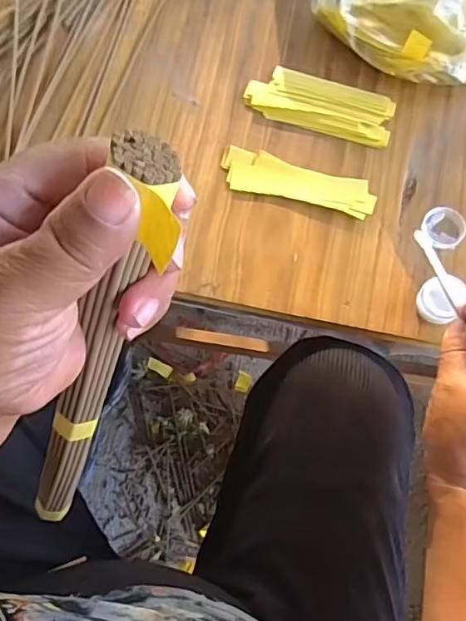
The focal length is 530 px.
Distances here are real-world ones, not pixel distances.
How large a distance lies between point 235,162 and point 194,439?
1.543 ft

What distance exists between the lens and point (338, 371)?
413 millimetres

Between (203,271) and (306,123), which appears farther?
(306,123)

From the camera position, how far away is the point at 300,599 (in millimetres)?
360

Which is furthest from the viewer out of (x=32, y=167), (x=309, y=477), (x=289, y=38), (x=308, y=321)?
(x=289, y=38)

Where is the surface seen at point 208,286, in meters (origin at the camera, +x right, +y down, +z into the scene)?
(-0.020, -0.019, 0.446)

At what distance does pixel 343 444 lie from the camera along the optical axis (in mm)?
391

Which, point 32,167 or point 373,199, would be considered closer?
point 32,167

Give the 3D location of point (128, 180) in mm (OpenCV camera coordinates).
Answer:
(-29, -35, 151)

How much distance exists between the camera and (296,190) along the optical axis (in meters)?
0.479

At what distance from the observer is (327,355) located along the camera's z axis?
1.398 feet

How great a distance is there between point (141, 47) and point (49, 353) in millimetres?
453

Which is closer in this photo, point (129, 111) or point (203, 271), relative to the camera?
point (203, 271)

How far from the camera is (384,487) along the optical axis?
386mm

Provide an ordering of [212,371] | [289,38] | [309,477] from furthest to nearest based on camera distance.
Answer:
[212,371]
[289,38]
[309,477]

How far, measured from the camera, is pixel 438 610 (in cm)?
31.0

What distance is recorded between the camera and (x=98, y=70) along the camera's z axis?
528mm

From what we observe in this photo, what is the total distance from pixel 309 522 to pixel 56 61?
47.5 cm

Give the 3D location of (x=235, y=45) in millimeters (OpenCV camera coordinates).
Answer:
(4, -261, 544)

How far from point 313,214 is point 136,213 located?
336 millimetres

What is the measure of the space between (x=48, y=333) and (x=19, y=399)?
3.5 cm

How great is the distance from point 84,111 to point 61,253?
400mm

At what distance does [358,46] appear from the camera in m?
0.504
